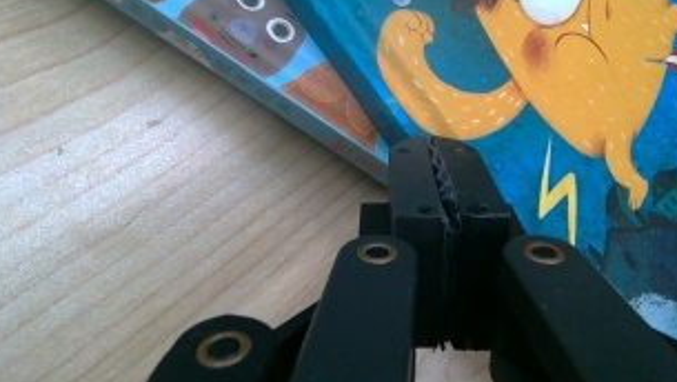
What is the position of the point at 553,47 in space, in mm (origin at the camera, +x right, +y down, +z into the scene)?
(63, -42, 133)

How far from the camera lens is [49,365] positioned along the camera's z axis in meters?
0.101

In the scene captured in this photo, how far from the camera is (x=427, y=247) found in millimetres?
77

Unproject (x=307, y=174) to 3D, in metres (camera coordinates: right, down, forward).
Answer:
(-0.008, -0.004, 0.127)

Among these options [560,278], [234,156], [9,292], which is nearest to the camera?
[560,278]

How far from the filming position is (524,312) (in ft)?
0.210

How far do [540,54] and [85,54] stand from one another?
0.117m

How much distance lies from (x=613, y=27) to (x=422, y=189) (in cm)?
11.4

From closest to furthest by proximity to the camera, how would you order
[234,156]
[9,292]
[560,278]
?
[560,278] → [9,292] → [234,156]

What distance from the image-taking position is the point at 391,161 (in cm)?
9.4

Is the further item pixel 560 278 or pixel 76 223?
pixel 76 223

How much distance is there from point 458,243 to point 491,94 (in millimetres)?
54

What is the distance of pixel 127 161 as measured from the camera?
0.114m

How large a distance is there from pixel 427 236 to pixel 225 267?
0.186 ft

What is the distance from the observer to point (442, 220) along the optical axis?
7.6 cm

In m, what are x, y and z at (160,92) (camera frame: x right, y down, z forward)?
(-0.043, -0.024, 0.120)

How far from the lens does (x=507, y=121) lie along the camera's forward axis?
116mm

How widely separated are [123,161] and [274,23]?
4.7cm

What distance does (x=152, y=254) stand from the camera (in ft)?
0.365

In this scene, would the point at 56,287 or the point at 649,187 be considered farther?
the point at 649,187

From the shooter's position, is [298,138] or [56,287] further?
[298,138]

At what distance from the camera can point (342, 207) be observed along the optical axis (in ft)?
0.419

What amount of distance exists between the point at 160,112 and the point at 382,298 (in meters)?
0.081
